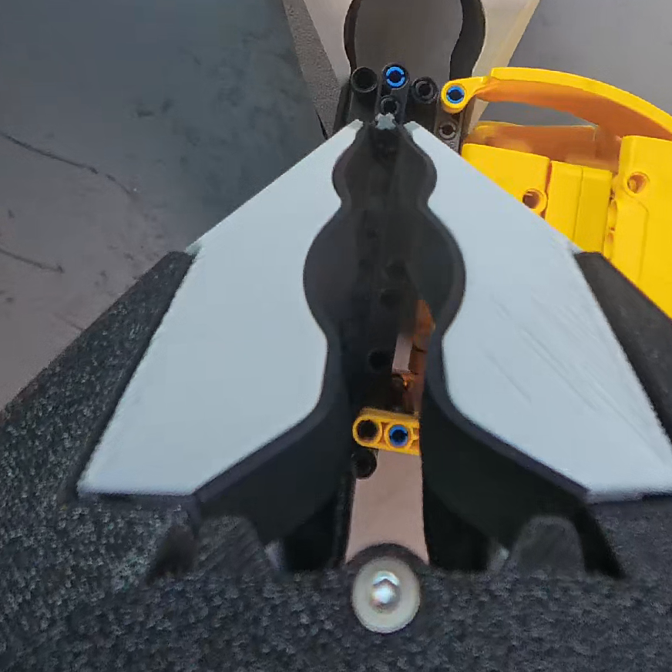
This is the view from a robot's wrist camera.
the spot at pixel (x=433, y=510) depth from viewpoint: 25.5 cm
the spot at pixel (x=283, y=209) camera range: 10.4 cm
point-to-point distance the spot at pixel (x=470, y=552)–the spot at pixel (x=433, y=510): 1.9 cm
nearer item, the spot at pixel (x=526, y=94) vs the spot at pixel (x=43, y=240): The spot at pixel (x=526, y=94)
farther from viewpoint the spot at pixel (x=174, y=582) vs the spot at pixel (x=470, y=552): The spot at pixel (x=470, y=552)
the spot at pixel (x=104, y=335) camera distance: 8.6 cm
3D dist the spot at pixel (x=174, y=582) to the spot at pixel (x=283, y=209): 6.1 cm
